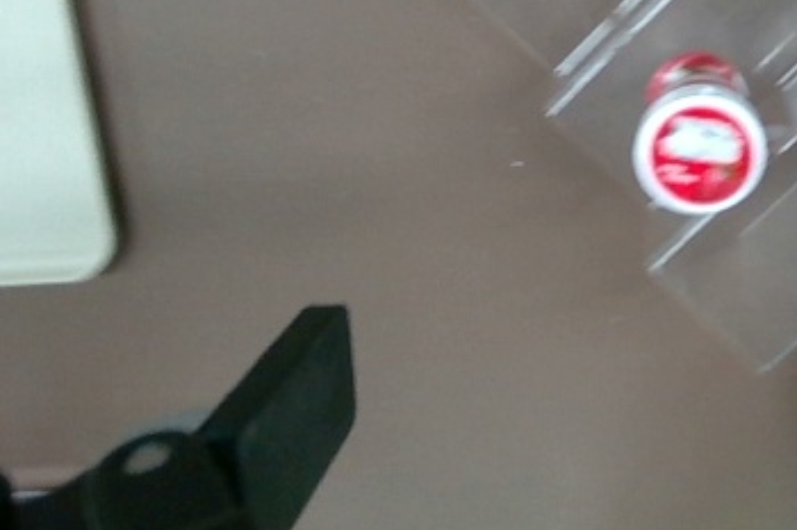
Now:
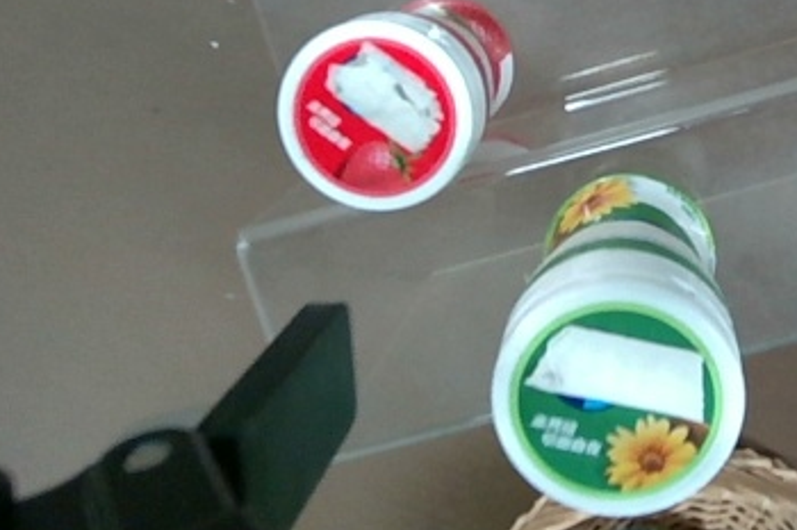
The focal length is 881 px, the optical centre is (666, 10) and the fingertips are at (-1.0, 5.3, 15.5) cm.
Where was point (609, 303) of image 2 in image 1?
out of view
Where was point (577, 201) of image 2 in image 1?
out of view
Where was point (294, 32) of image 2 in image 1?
[595, 130]
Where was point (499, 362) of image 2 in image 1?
out of view
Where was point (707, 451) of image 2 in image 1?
out of view
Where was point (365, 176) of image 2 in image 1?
[714, 191]
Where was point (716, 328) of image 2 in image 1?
out of view
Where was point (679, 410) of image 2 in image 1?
out of view
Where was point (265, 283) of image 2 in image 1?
[681, 283]
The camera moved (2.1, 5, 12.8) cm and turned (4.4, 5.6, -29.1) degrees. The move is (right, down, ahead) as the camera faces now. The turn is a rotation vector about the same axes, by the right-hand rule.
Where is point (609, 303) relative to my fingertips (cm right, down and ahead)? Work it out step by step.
Same point in image 1: out of view, so can't triangulate
Depth by eye ≈ 18.5 cm
Right of the camera = (x - centre x) × depth / focal length = (609 - 666) × 18.5 / 881 = -1.2 cm
Down from the camera = (y - centre y) × depth / focal length = (303 - 10) × 18.5 / 881 = 6.2 cm
Offset = (right, down, depth) - fingertips = (-1.2, 6.2, 18.5) - (-1.0, 5.3, 15.5) = (-0.2, 0.9, 3.0) cm
Between the fingers? no
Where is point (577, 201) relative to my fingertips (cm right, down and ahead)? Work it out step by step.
Same point in image 1: out of view, so can't triangulate
Depth by eye ≈ 25.8 cm
Right of the camera = (x - centre x) × depth / focal length = (577 - 666) × 25.8 / 881 = -2.6 cm
Down from the camera = (y - centre y) × depth / focal length = (201 - 10) × 25.8 / 881 = 5.6 cm
Offset = (right, down, depth) - fingertips = (-2.6, 5.6, 25.8) - (-1.0, 5.3, 15.5) = (-1.6, 0.3, 10.3) cm
Between the fingers? no
